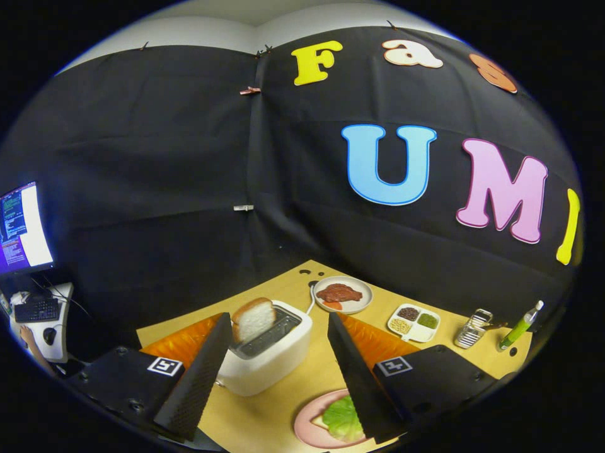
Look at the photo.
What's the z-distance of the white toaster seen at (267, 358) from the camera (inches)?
9.5 inches.
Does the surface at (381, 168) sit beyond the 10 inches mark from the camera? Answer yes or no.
Yes.
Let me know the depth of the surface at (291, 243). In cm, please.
98.6 centimetres.
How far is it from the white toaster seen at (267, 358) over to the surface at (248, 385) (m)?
0.073 metres.
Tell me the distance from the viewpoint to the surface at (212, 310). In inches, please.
21.0 inches.
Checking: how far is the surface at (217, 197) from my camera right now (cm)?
86.6 centimetres.
